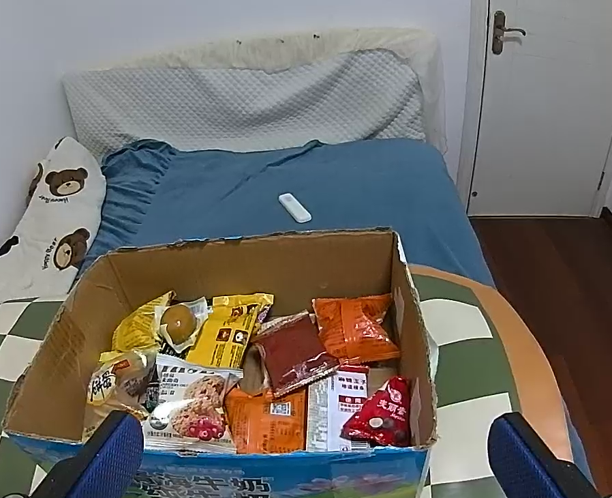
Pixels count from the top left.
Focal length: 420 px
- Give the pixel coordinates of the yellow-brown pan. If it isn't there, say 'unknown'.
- unknown
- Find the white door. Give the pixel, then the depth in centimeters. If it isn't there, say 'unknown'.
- (556,36), 135 centimetres
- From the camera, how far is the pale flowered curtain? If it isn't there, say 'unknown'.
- unknown
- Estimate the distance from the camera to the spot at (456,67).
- 150 centimetres.
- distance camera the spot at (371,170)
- 141 centimetres.
